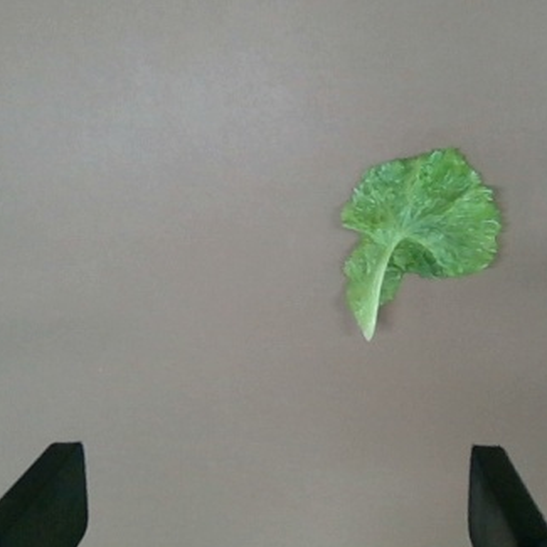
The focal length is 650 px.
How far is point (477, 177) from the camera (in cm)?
55.1
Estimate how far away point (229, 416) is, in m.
0.629
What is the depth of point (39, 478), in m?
0.131
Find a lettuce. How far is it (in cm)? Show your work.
Pixel: (423, 212)
Opposite edges: (343, 269), (484, 183)
Span in pixels = √((484 - 343)² + (269 - 183)²) = 165 px
True span ≈ 14.3 cm
Depth = focal length · true span / span in pixels = 650 · 14.3 / 165 = 56.3 cm
